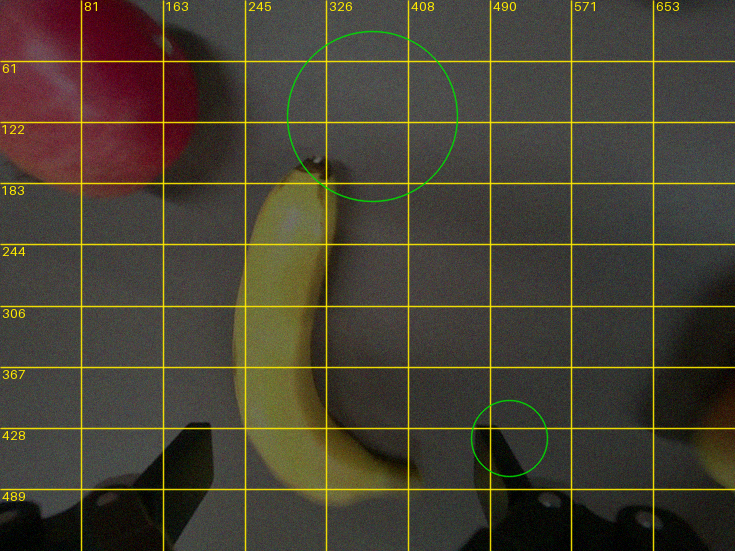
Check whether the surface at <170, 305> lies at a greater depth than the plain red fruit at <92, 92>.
yep

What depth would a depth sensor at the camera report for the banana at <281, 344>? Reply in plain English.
Measured from the camera, the banana at <281, 344> is 20.8 cm away.

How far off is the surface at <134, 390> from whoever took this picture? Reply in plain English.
Seen from the camera, the surface at <134, 390> lies at a depth of 27.5 cm.

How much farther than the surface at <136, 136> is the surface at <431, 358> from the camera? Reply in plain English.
The depth gap between the surface at <136, 136> and the farther surface at <431, 358> is 7.6 cm.

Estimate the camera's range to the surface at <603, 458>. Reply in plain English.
From the lens, the surface at <603, 458> is about 24.6 cm away.

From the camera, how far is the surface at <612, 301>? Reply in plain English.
The depth of the surface at <612, 301> is 21.7 cm.

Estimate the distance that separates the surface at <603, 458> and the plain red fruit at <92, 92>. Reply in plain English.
A straight line from the surface at <603, 458> to the plain red fruit at <92, 92> would be 29.5 cm long.

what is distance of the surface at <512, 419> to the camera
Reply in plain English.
The range from the camera to the surface at <512, 419> is 24.6 cm.

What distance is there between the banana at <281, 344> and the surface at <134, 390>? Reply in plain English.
Straight-line distance, the banana at <281, 344> to the surface at <134, 390>: 13.1 cm.

